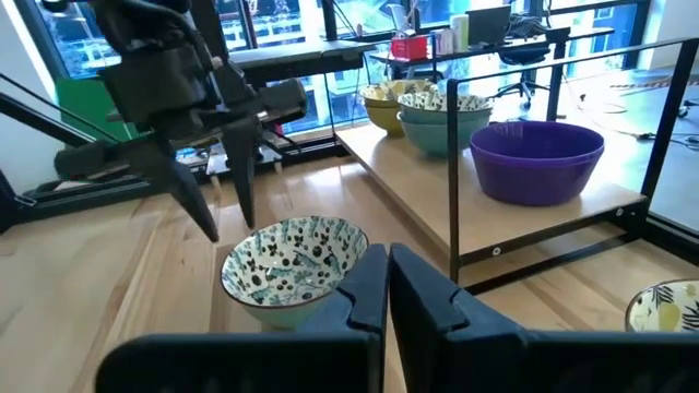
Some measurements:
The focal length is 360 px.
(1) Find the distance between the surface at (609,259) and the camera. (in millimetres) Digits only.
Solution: 317
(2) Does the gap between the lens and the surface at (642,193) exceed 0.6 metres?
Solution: No
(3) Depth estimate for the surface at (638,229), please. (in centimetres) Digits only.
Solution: 33.3
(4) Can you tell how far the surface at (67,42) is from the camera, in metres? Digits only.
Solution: 2.734
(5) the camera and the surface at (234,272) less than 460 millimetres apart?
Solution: Yes
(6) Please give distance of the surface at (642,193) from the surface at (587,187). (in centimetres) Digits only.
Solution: 4.4
